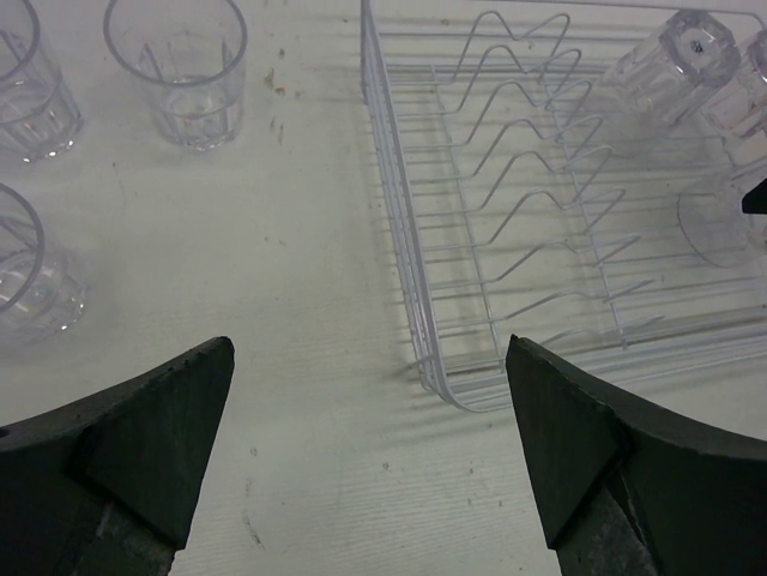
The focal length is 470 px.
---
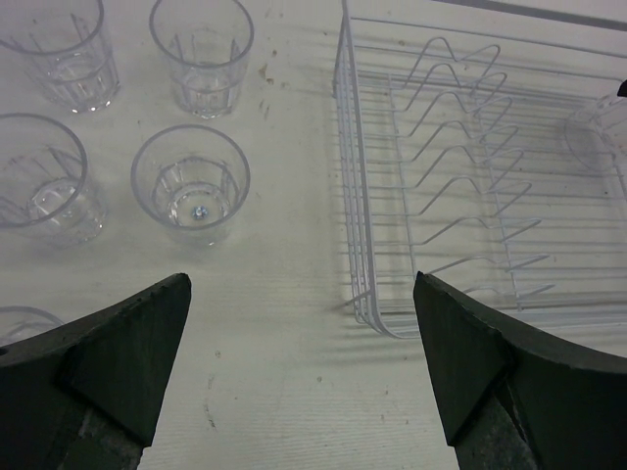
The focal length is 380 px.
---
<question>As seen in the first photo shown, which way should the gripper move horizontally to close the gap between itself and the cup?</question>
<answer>left</answer>
